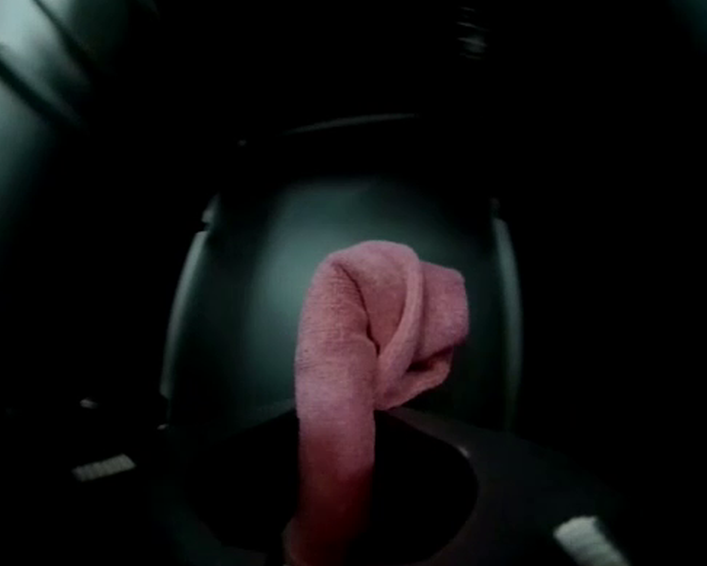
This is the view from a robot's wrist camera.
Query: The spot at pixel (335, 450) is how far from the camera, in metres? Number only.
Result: 0.064
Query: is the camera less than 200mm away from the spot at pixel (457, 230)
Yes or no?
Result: Yes.
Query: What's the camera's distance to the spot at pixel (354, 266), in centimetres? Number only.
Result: 9.0
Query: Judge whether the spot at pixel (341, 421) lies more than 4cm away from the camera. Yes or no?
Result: Yes.
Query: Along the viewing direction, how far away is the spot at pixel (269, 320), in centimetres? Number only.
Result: 14.9
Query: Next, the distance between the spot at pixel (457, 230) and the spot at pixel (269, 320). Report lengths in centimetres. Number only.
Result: 14.9
